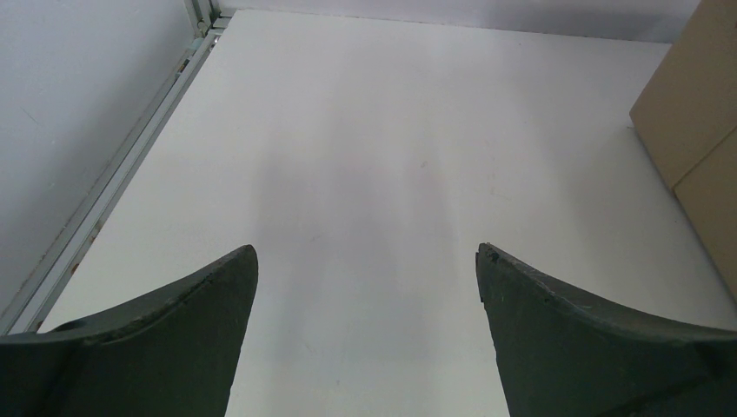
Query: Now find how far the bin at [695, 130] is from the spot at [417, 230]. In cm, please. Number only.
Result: 22.5
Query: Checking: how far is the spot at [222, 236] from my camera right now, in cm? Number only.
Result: 25.5
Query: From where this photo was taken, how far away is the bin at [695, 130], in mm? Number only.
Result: 279
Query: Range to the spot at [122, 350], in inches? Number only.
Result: 2.6
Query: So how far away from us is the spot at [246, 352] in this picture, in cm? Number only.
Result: 21.1
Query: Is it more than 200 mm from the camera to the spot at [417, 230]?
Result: Yes.
